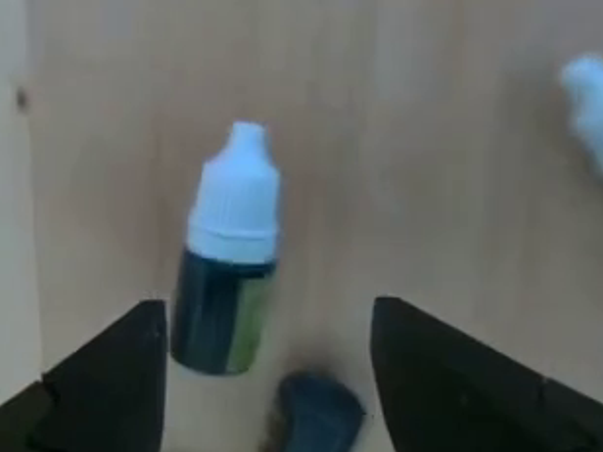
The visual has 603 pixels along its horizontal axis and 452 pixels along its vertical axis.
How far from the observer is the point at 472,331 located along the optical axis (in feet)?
0.467

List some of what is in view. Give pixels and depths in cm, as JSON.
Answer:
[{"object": "white-capped dropper bottle", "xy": [231, 251], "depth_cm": 11.6}]

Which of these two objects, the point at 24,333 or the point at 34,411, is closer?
the point at 34,411

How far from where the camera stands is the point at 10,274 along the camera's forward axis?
13.3cm

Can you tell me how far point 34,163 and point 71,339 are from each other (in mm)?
41

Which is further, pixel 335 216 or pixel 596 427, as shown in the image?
pixel 335 216

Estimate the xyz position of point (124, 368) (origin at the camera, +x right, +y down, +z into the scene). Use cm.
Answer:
(-2.2, 1.8, 7.7)

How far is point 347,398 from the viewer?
0.445ft

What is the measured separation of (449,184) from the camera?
0.132 meters

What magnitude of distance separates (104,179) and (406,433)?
2.96 inches

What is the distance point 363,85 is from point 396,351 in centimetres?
5.3

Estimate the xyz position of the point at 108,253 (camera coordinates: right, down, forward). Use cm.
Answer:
(-4.2, 0.6, 13.3)

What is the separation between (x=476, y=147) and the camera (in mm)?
130

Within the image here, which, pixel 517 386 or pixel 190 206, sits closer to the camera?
pixel 517 386

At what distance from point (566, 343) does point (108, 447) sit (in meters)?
0.109

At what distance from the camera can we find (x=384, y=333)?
0.336 ft

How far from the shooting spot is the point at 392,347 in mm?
99

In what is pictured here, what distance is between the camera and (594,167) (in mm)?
132
